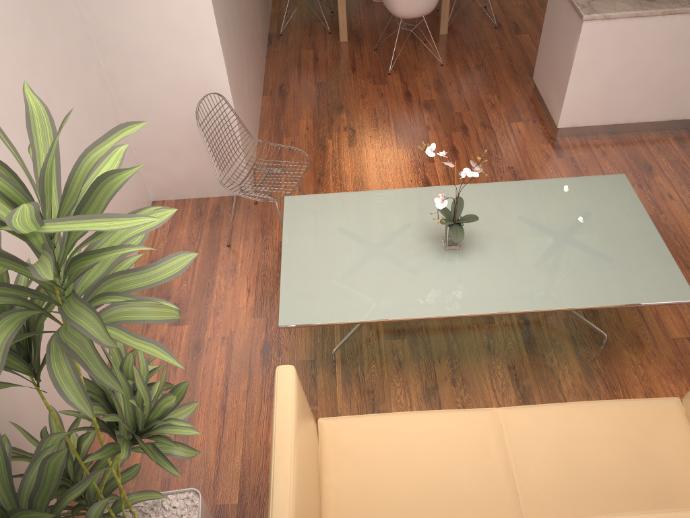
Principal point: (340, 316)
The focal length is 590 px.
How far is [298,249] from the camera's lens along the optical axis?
299 cm

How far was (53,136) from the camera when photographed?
1357mm

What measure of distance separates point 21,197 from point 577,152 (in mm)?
4004

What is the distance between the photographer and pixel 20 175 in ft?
8.30

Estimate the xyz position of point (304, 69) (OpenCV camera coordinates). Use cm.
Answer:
(-33, -223, 536)

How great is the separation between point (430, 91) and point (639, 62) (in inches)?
63.3

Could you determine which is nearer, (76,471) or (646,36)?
(76,471)

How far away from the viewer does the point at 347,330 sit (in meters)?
3.35

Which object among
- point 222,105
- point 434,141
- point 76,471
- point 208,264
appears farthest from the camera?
point 434,141

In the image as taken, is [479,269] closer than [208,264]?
Yes

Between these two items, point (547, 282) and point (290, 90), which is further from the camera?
point (290, 90)

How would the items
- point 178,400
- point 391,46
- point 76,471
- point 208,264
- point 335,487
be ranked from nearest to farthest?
point 178,400 < point 76,471 < point 335,487 < point 208,264 < point 391,46

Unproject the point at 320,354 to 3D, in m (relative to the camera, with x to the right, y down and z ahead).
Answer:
(-0.11, 0.21, 3.26)

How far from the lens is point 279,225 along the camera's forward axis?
3980 millimetres

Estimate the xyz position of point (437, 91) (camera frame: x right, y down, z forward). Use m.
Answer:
(0.82, -1.89, 4.99)

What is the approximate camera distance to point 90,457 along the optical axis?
151 cm

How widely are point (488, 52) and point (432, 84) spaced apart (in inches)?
29.8

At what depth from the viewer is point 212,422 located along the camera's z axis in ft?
9.88

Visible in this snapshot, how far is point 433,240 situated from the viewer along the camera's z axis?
9.77ft

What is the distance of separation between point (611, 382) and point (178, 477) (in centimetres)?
221

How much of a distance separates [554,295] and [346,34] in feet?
13.1

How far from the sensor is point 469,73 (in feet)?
16.9

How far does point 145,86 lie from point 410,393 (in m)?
2.41
